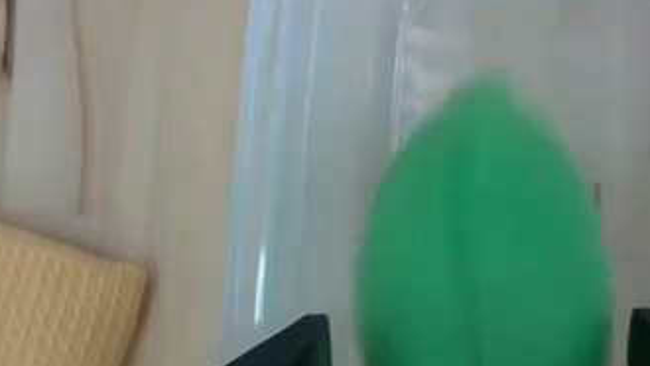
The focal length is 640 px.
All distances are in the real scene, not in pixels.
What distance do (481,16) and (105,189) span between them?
109mm

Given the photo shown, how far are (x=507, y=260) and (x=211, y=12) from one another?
0.12 meters

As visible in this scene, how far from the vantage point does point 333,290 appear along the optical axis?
160mm

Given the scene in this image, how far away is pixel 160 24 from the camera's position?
0.18 m

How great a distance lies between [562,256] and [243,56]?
0.11 m

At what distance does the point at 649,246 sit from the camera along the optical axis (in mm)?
146

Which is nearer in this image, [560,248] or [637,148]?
[560,248]

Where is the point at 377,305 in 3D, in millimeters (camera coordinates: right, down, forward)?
(9, 20, 103)

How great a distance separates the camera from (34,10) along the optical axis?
0.629 ft

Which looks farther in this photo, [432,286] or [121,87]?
[121,87]

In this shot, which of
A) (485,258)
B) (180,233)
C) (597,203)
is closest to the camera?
(485,258)

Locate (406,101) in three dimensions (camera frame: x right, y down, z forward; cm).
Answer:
(2.1, -2.1, 16.5)

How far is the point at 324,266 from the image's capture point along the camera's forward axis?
0.532 feet

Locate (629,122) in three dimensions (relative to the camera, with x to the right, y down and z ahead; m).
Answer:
(0.076, -0.015, 0.152)

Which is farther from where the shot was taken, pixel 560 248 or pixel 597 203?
pixel 597 203

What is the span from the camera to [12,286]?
6.43 inches

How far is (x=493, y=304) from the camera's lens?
91mm

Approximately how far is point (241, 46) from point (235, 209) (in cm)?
4.4

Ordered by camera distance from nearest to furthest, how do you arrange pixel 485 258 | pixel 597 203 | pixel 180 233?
pixel 485 258 < pixel 597 203 < pixel 180 233

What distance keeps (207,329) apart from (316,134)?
57 mm

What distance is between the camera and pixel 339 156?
0.17m

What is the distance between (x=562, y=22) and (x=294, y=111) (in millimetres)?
73

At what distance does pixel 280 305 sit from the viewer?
0.16 m
